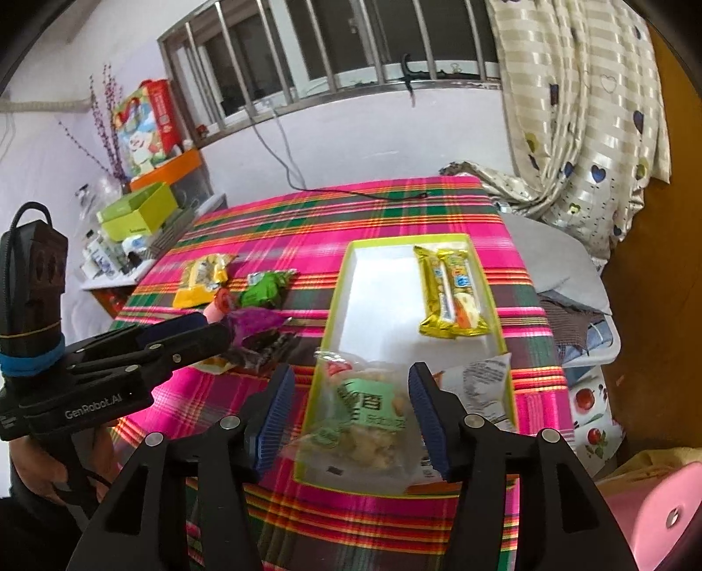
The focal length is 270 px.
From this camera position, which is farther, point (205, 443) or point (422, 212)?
point (422, 212)

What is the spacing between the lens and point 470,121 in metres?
0.565

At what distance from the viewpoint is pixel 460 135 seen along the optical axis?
23.76 inches

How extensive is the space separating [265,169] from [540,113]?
0.850m

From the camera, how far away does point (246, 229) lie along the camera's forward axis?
0.545 metres

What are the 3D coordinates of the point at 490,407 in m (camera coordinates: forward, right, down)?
(0.146, 0.089, 0.069)

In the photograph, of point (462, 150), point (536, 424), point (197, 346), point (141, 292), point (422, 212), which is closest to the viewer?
point (197, 346)

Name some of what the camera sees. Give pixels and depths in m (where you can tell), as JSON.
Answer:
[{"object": "yellow bag", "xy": [202, 281], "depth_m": 0.366}, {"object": "orange-white pouch", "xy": [483, 387], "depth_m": 0.154}, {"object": "gold snack pack", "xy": [452, 292], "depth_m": 0.258}, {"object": "green label", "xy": [369, 417], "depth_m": 0.159}, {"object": "green packet", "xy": [266, 290], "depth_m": 0.312}, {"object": "pink stool", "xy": [658, 518]}]

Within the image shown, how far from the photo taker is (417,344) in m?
0.251

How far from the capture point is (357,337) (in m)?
0.273

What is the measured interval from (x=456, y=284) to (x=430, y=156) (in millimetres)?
583

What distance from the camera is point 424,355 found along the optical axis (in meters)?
0.240

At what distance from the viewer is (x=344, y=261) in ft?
1.057

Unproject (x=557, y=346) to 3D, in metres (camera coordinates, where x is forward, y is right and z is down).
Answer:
(0.452, 0.450, 0.104)

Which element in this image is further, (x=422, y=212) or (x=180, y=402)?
(x=422, y=212)

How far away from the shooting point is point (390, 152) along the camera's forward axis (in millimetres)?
697

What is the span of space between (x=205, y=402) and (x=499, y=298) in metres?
0.347

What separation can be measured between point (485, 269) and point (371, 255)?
5.81 inches
